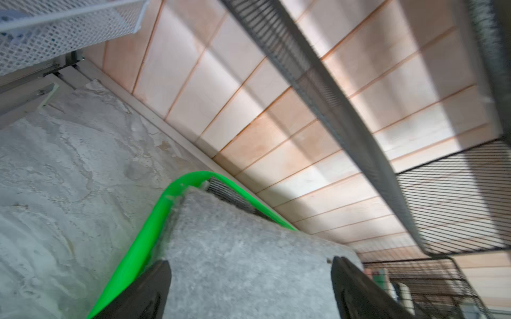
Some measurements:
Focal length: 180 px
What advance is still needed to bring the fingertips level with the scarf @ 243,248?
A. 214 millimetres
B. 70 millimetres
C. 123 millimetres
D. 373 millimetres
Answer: B.
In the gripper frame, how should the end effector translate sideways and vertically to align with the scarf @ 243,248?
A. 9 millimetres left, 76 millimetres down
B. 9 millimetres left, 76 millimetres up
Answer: A.
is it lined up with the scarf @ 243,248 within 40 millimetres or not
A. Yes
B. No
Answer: B.
